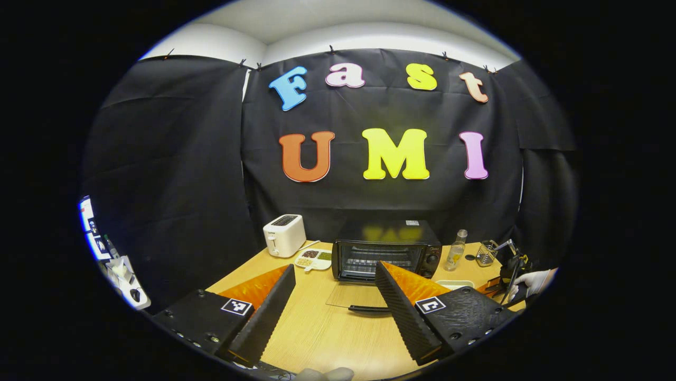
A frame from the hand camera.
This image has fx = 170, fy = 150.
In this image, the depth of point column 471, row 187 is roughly 686 mm.
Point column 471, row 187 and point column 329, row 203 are 784 mm apart.
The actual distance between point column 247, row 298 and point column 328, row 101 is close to 959 mm.
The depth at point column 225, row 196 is 735 mm.
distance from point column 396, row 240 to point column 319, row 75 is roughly 1026 mm
